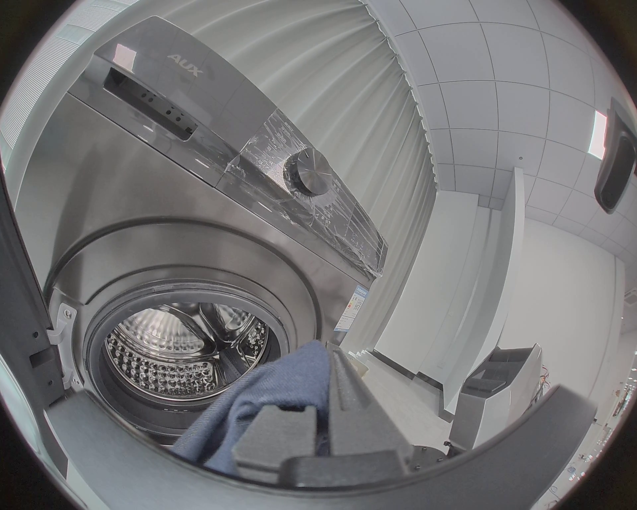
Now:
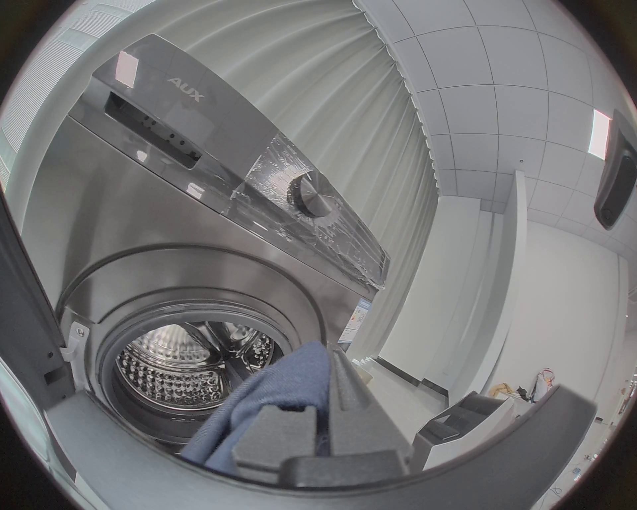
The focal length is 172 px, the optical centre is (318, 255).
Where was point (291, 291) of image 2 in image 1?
[286, 273]
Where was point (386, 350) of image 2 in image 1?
[381, 343]
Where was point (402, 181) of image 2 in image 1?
[400, 174]
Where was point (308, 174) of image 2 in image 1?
[305, 151]
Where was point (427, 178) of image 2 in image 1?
[425, 171]
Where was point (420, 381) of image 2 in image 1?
[415, 374]
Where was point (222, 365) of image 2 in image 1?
[216, 355]
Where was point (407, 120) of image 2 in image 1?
[407, 113]
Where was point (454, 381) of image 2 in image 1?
[448, 375]
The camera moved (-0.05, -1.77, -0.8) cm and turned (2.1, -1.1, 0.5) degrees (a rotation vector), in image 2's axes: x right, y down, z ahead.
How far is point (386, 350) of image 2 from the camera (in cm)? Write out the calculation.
Match in image 1: (381, 343)
Lens distortion: too large to triangulate
Depth ≈ 215.5 cm
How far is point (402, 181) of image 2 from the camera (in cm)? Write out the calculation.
Match in image 1: (400, 174)
Lens distortion: too large to triangulate
Depth ≈ 146.7 cm
